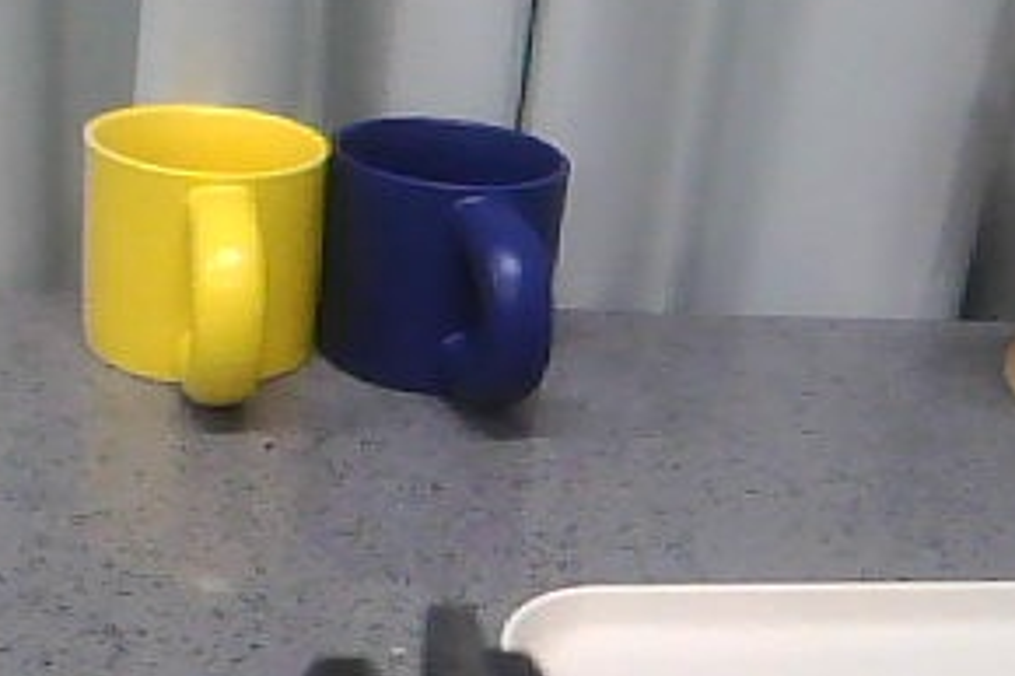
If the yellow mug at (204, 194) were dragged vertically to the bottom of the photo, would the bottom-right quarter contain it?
No.
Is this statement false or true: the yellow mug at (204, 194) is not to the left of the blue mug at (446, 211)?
False.
